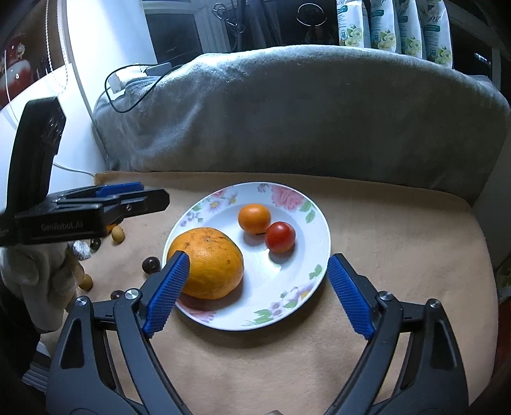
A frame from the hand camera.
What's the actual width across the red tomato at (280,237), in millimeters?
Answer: 30 millimeters
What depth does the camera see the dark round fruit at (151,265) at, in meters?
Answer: 0.205 meters
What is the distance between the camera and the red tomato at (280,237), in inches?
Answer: 7.5 inches
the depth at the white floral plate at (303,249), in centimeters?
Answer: 18.9 centimeters
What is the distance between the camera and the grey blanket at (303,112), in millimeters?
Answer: 207 millimeters
